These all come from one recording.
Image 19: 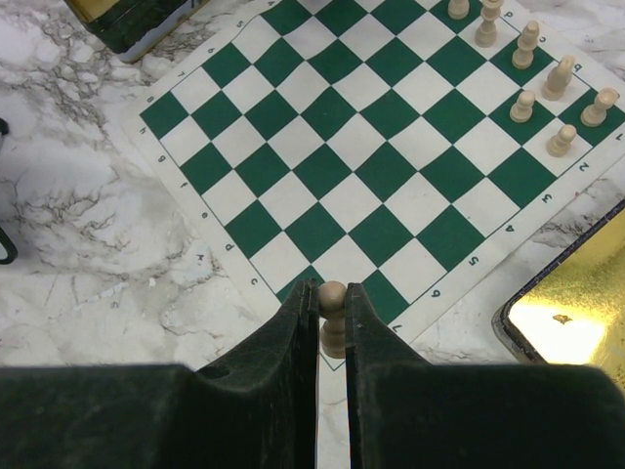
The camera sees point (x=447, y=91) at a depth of 344 millimeters.
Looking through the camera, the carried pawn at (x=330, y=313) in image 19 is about 135 millimeters away.
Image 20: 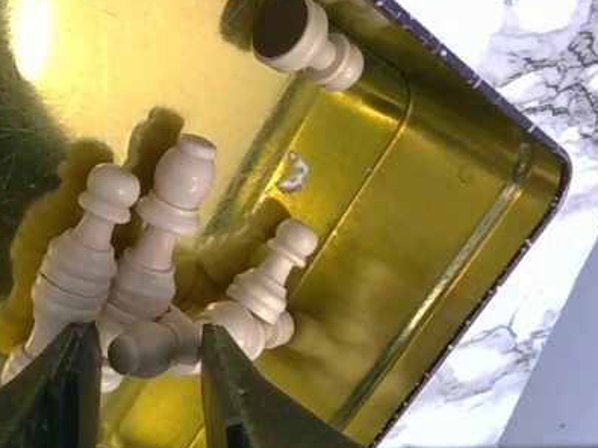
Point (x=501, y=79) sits 216 millimeters from the camera.
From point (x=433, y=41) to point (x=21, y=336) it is 114 millimeters.
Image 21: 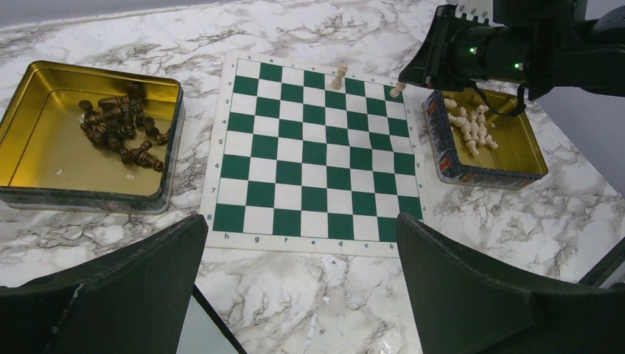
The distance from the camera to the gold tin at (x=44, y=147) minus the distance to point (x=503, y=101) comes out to -208 millimeters.
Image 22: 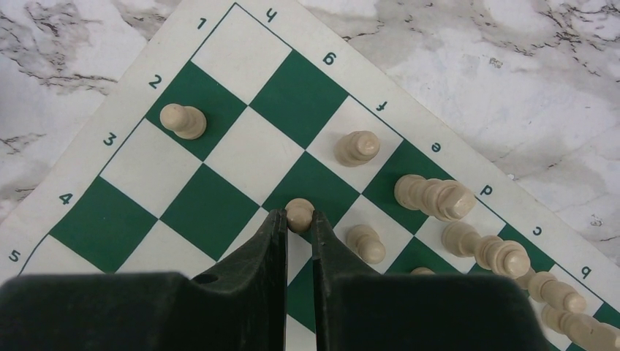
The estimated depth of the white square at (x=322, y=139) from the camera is 165 millimeters.
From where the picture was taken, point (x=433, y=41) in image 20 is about 110 millimeters away.
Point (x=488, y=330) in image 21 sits 71 millimeters from the camera.
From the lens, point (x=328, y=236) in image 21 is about 429 millimeters away.
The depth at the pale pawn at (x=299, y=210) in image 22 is 148 millimeters.
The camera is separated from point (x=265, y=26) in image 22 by 162 millimeters.
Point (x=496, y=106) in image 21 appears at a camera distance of 602 millimeters.
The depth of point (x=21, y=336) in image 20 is 153 millimeters.
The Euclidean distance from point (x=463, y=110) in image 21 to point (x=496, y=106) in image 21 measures 79 millimeters.
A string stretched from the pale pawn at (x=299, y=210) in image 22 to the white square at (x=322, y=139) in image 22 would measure 41 millimeters.
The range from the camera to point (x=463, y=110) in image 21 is 578 millimeters.
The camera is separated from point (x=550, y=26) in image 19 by 338 millimeters.
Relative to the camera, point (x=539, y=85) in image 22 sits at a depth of 173 millimeters.
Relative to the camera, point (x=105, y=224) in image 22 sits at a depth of 160 millimeters.
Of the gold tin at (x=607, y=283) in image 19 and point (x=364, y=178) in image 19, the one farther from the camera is point (x=364, y=178) in image 19.
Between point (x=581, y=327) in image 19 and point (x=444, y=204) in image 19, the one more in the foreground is point (x=581, y=327) in image 19.
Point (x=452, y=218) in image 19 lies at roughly 315 millimeters from the camera.
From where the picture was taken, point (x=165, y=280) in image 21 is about 107 millimeters away.
